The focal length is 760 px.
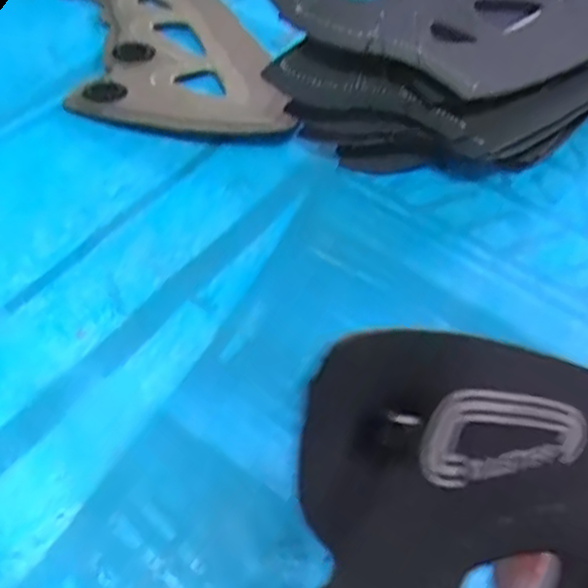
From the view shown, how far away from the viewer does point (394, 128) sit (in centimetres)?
36.1

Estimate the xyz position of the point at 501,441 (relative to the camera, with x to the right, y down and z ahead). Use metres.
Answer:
(0.040, 0.028, 0.144)

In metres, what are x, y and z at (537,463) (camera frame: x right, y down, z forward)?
(0.048, 0.034, 0.148)

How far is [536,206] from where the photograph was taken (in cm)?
37.3

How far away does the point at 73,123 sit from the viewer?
391mm

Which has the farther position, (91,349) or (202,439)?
(91,349)

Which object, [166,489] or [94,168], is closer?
[166,489]

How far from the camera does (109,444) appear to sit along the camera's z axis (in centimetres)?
26.5

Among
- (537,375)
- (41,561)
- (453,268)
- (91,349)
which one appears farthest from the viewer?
(453,268)

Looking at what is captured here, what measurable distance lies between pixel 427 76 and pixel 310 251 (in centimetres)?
9.5

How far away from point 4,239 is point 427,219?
0.631ft

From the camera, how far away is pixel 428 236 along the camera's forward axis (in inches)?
13.91

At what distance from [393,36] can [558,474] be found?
24.9 centimetres

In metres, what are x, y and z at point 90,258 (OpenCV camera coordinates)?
(-0.088, -0.015, 0.329)

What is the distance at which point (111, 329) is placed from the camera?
0.999 ft

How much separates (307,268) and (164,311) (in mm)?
66

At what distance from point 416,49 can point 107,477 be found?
22.9 cm

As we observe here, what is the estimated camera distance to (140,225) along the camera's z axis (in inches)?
13.55

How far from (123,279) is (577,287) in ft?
0.664

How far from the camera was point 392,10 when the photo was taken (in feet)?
1.161

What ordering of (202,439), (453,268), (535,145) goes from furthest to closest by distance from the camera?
(535,145) → (453,268) → (202,439)

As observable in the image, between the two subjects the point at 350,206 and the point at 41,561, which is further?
the point at 350,206

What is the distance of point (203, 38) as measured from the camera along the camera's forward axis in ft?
1.482
